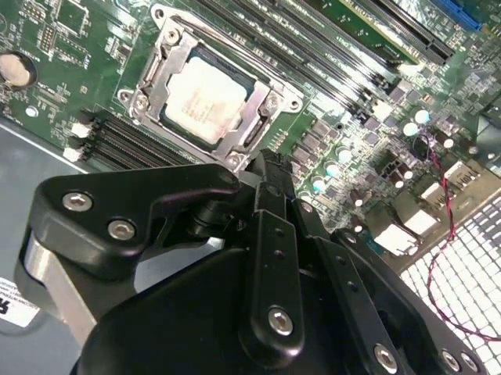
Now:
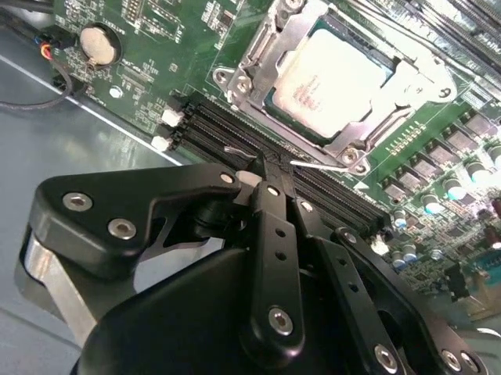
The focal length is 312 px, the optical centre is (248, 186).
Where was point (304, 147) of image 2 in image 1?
[197, 154]
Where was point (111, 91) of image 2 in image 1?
[27, 110]
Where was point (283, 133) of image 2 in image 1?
[178, 142]
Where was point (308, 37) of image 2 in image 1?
[187, 63]
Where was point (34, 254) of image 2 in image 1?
on the gripper
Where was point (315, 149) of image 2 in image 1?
[206, 155]
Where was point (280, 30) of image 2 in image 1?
[165, 58]
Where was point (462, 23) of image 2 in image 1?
[293, 55]
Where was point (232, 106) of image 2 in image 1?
[135, 121]
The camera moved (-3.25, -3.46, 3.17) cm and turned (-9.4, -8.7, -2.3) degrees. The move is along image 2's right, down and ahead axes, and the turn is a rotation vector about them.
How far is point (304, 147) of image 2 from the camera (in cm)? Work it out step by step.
In image 1: (197, 154)
Lens distortion: small
Corrected for the turn = (197, 154) rotated by (9.4, 8.7, 2.3) degrees = (246, 100)
Shift in x = 246 − 304 = -58 px
Pixels from centre = 246 − 248 = -2 px
Depth = (focal length × move right − pixels from centre × move ahead) / shift = (312 × (-3.25) − (-2) × 3.17) / (-58) = (-1014 − (-6.34)) / (-58) = -1007.66 / (-58) = 17.4 cm
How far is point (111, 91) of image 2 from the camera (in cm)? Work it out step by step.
In image 1: (27, 110)
Lens distortion: small
Corrected for the turn = (27, 110) rotated by (9.4, 8.7, 2.3) degrees = (86, 55)
Shift in y = 55 − 91 = -36 px
Pixels from centre = 55 − 186 = -131 px
Depth = (focal length × move down − pixels from centre × move ahead) / shift = (312 × (-3.46) − (-131) × 3.17) / (-36) = (-1079.52 − (-415.27)) / (-36) = -664.25 / (-36) = 18.5 cm
